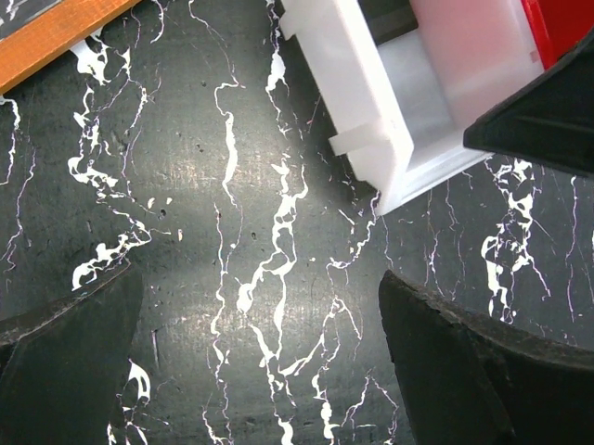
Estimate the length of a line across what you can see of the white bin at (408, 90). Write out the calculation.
True size ~ 14.6 cm
Edge pixels: (329, 109), (528, 24)
Size in the image = sqrt((528 - 329)**2 + (109 - 24)**2) = 216 px
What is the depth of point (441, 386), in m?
0.096
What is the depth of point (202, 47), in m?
0.272
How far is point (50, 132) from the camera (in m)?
0.248
